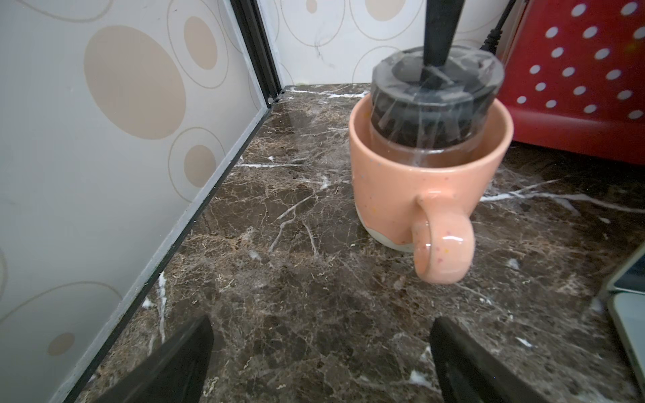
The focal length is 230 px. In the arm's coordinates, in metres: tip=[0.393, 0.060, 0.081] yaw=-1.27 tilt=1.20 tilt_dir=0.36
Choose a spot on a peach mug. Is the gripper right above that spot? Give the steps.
Peach mug: pixel (419, 188)
Going straight down, the gripper lands at: (337, 359)
Gap right in the picture ≈ 0.054 m
Gap up in the picture ≈ 0.056 m
Picture right, in the arm's axes = (cos(yaw), sin(yaw)) = (cos(-1.27), sin(-1.27)) = (0.296, -0.955)
Picture up, in the arm's axes = (-sin(yaw), cos(yaw)) = (0.955, 0.296)
Move = gap right * picture right + gap up * picture up = 0.054 * (0.296, -0.955) + 0.056 * (0.955, 0.296) = (0.069, -0.035) m
Target = tip + move = (0.393, 0.060) + (0.069, -0.035) = (0.462, 0.025) m
Length of the move = sqrt(0.069^2 + (-0.035)^2) = 0.077 m
Lined up (within 0.02 m)? 0.077 >= 0.02, so no
